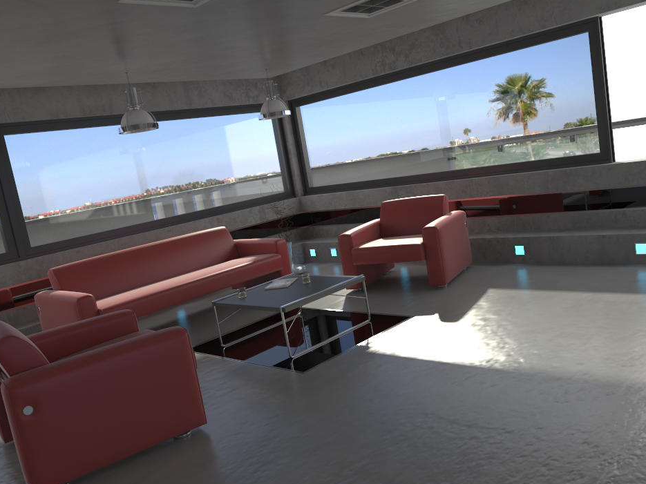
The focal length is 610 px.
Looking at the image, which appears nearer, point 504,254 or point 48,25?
point 48,25

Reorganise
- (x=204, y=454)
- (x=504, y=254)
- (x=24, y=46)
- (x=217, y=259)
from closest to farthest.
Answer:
1. (x=204, y=454)
2. (x=24, y=46)
3. (x=504, y=254)
4. (x=217, y=259)

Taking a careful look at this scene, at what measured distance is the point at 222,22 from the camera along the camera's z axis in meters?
4.60

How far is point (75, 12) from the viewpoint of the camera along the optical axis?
3.72 metres

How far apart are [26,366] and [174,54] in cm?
317

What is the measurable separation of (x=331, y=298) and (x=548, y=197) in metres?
2.69

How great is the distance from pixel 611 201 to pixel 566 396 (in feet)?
12.0

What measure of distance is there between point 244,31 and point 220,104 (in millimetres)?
3702

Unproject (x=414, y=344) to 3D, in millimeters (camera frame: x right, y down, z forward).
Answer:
(711, 797, 4729)

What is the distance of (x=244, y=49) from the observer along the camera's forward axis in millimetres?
5788

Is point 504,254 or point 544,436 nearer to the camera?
point 544,436

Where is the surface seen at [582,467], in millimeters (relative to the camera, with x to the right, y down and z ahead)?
(1157, 1005, 2719)

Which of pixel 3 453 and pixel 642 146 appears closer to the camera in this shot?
pixel 3 453

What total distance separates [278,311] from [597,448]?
2.65 m

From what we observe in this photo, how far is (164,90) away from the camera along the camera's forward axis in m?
8.01

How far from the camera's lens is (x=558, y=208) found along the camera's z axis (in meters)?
6.82

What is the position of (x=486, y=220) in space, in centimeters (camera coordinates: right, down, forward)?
(200, -26, 747)

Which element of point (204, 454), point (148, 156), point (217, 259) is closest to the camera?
point (204, 454)

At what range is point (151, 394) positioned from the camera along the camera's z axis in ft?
11.7

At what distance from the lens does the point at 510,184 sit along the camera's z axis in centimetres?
715

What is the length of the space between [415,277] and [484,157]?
177 cm

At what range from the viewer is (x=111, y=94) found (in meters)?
7.49

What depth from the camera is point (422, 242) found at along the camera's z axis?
20.6ft
